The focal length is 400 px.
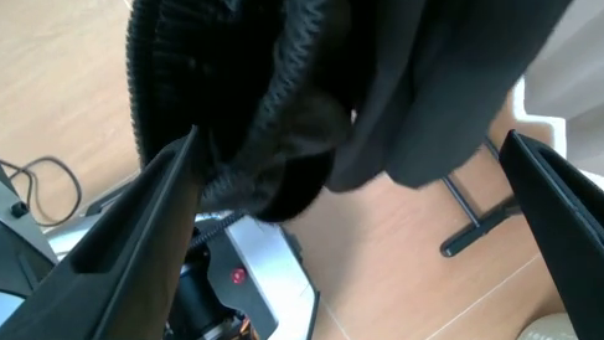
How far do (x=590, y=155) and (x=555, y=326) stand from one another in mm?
447

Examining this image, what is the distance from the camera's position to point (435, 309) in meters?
1.10

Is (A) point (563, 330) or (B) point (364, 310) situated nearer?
(A) point (563, 330)

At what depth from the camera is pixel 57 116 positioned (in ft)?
3.87

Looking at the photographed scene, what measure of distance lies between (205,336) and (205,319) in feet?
0.12

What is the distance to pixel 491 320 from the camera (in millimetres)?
1078

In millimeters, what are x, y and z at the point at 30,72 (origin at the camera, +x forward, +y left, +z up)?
(1201, 777, 280)

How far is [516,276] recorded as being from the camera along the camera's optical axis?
1088 millimetres

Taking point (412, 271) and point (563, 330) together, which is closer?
point (563, 330)

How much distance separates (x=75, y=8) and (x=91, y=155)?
453 mm

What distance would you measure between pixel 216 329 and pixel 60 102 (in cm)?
79.3

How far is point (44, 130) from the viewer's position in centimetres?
117.6

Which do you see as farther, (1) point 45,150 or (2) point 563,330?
(1) point 45,150

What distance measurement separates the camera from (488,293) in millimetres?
1089

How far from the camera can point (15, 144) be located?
1.18m

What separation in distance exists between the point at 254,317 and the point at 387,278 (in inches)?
16.24

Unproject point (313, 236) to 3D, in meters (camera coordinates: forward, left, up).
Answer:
(1.120, -0.035, -0.183)

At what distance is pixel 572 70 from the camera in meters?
0.90

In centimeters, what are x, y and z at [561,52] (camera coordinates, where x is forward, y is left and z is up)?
(93.9, -63.5, 28.7)

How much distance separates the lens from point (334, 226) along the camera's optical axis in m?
1.12

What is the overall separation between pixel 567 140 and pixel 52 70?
150.1cm
